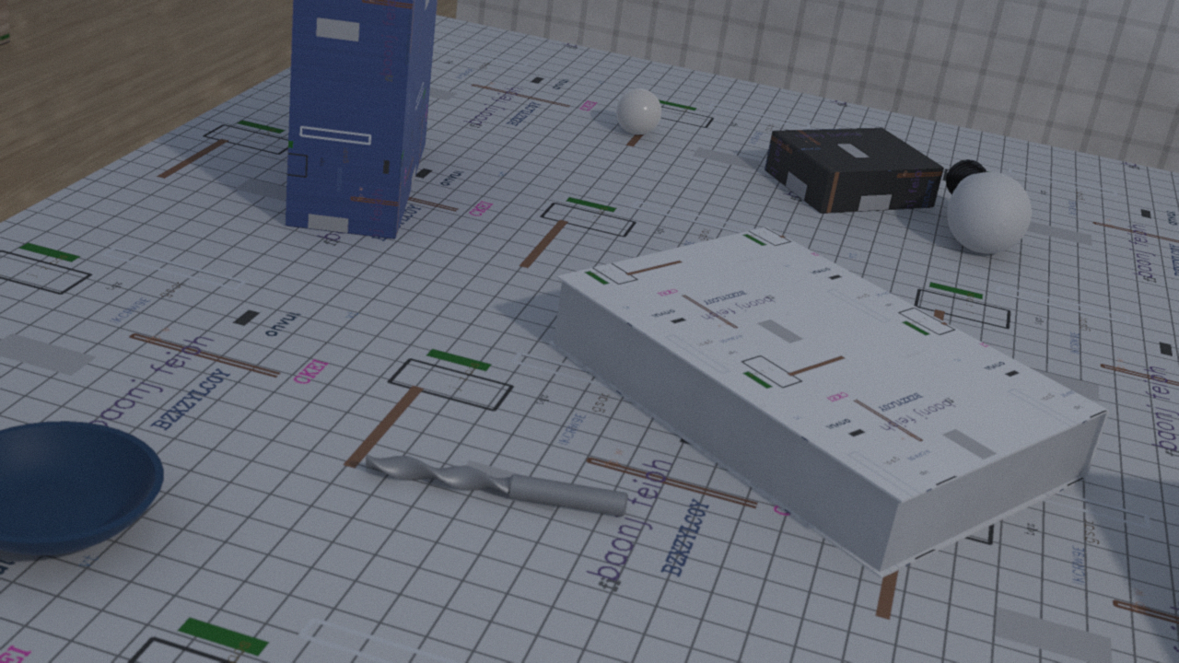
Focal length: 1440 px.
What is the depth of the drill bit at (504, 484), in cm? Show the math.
True span ≈ 10.2 cm
Opposite edges: (366, 461), (626, 505)
Span in the image = sqrt((626 - 366)^2 + (505 - 461)^2) = 264 px
Distance = focal length * true span / span in the image = 1440 * 10.2 / 264 = 55.6 cm
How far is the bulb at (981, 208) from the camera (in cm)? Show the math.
True span ≈ 4.6 cm
Opposite edges: (952, 195), (1026, 230)
Span in the image = sqrt((1026 - 952)^2 + (230 - 195)^2) = 82 px
Distance = focal length * true span / span in the image = 1440 * 4.6 / 82 = 80.8 cm
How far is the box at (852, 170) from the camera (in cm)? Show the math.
True span ≈ 10.8 cm
Opposite edges: (767, 172), (943, 168)
Span in the image = sqrt((943 - 767)^2 + (172 - 168)^2) = 176 px
Distance = focal length * true span / span in the image = 1440 * 10.8 / 176 = 88.4 cm
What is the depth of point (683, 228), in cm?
82.5
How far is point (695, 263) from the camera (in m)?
0.696
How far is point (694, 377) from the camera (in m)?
0.608
